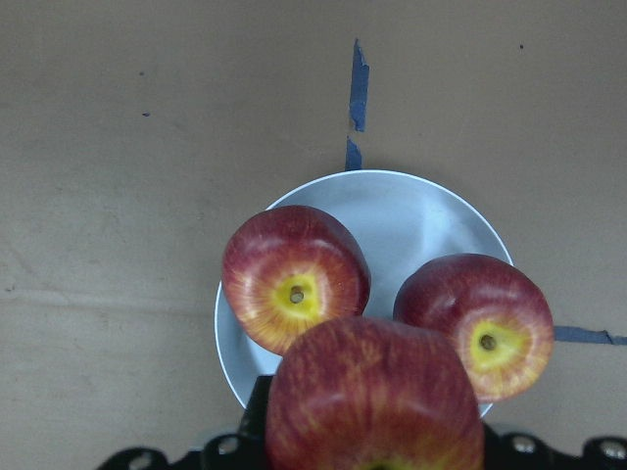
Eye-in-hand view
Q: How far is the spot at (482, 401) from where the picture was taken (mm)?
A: 220 millimeters
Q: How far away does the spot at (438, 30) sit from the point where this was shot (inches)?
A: 10.6 inches
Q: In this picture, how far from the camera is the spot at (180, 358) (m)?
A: 0.293 meters
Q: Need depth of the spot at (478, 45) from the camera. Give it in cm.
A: 26.9 centimeters
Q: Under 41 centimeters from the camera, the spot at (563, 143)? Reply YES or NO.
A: YES
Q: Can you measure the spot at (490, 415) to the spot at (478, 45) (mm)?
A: 236 millimeters
